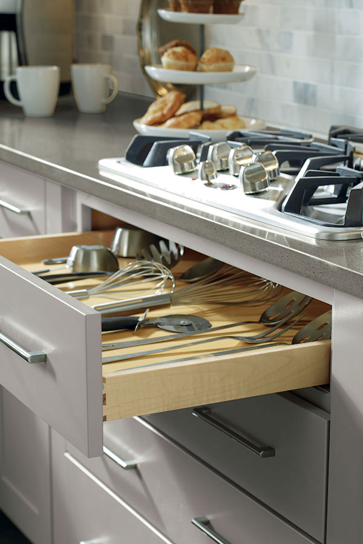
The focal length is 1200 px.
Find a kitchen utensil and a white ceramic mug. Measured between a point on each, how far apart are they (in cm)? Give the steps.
Kitchen utensil: at (265, 318), depth ≈ 168.9 cm
White ceramic mug: at (35, 89), depth ≈ 258.0 cm
Difference in the image plane ≈ 63.1 cm
Depth difference = 258.0 - 168.9 = 89.1 cm
Straight-line distance = sqrt(difference in the image plane^2 + depth difference^2) = sqrt(63.1^2 + 89.1^2) = 109.2 cm
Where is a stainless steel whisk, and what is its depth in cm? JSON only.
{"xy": [205, 293], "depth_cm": 182.3}
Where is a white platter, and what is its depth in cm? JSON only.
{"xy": [184, 132], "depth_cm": 214.3}
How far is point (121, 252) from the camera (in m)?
2.025
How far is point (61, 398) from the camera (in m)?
1.474
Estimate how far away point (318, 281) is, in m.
1.508
